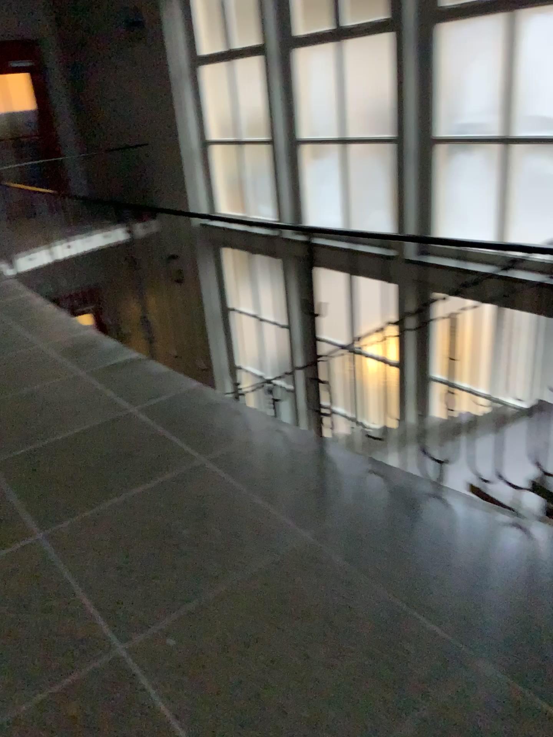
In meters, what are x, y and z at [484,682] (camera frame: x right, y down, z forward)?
(0.51, 0.79, 1.51)

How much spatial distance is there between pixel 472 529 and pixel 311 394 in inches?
34.2

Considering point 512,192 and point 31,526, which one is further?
point 512,192

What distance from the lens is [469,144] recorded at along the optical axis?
445 centimetres

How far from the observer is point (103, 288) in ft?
13.6

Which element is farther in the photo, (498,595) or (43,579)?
(43,579)

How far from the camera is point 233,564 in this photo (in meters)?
1.96

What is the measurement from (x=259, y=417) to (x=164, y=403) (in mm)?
531

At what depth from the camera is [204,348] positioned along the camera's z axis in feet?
10.2

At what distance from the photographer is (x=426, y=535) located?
2.01 metres

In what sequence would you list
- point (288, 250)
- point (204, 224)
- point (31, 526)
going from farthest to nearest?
1. point (204, 224)
2. point (288, 250)
3. point (31, 526)

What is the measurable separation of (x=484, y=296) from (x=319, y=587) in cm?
103

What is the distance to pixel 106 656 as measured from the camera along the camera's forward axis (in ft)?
5.46

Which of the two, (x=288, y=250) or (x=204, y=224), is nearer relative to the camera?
(x=288, y=250)

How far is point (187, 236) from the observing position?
296cm

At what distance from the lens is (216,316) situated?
9.51 ft

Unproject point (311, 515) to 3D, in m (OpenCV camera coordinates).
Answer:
(0.13, 0.54, 2.16)

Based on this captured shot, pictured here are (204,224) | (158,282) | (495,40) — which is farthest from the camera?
(495,40)

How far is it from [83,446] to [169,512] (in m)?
0.71

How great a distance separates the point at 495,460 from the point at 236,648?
4.70 ft

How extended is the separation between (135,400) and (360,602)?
174cm

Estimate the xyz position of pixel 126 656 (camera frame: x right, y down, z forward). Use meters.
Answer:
(-0.40, 0.80, 1.66)

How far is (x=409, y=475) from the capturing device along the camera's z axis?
236 cm
